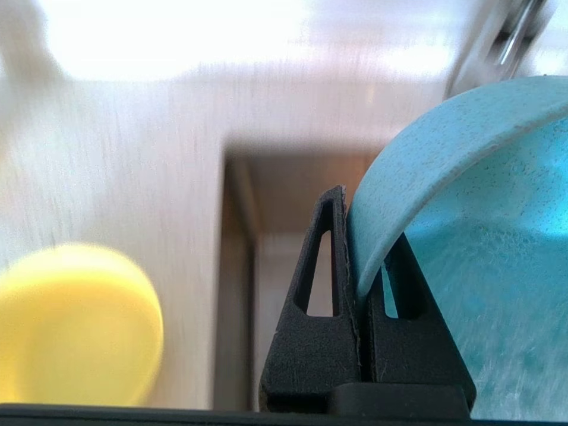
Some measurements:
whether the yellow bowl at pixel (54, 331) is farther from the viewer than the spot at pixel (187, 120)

no

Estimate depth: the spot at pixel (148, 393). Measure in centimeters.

25.8cm, roughly.

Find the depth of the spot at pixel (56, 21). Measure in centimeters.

Roughly 39.4cm.

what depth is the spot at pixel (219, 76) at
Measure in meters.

About 0.412m.

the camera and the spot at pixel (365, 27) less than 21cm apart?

no

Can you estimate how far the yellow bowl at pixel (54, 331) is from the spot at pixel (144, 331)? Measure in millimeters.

approx 62mm

